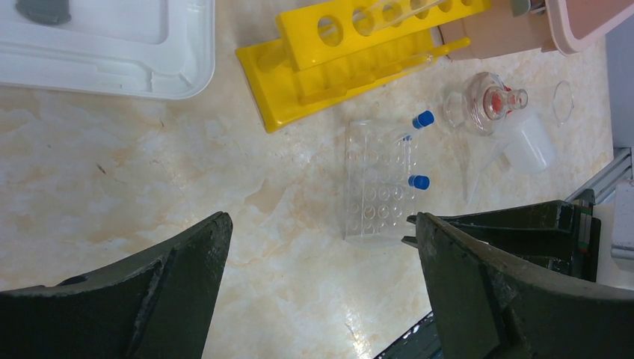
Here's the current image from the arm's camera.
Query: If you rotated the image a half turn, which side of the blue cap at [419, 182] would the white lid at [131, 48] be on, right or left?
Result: Right
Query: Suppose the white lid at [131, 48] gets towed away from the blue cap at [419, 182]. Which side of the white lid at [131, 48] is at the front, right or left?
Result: Left
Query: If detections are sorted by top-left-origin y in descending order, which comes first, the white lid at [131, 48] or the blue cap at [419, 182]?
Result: The blue cap
